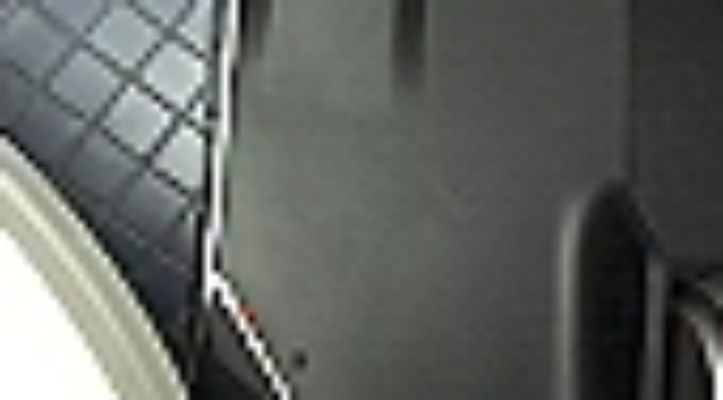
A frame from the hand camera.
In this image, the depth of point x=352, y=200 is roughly 0.414 m.
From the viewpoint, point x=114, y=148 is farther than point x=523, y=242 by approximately 0.294 m.
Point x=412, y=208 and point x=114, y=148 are 0.382 m apart.
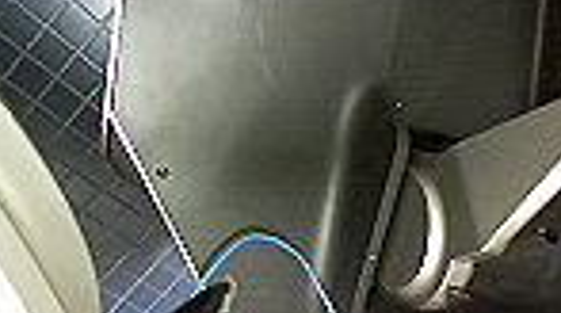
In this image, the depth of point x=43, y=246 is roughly 0.161 m.
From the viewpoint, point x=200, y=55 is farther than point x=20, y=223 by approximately 0.117 m.
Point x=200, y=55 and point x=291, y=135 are 0.098 m apart.
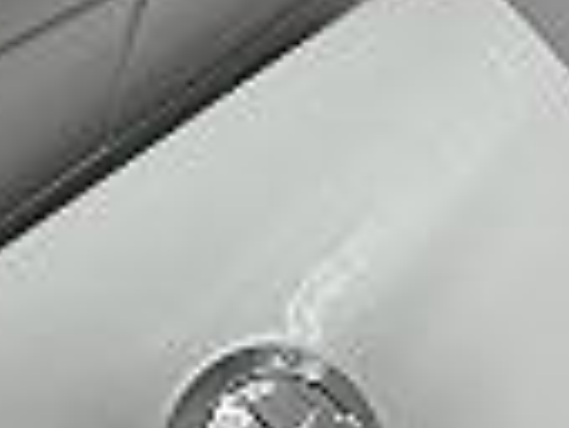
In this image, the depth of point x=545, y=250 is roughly 0.215 m.
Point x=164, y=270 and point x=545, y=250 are 0.134 m apart.
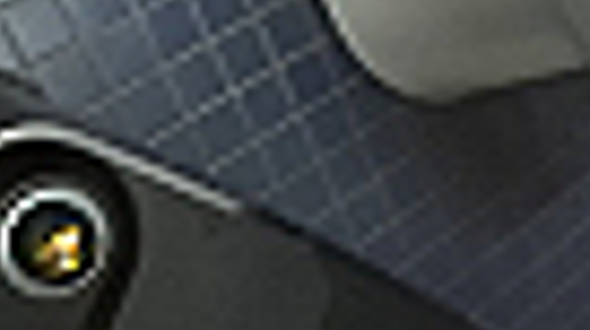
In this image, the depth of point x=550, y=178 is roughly 0.974 m.
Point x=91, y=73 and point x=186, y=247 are 0.311 m apart.
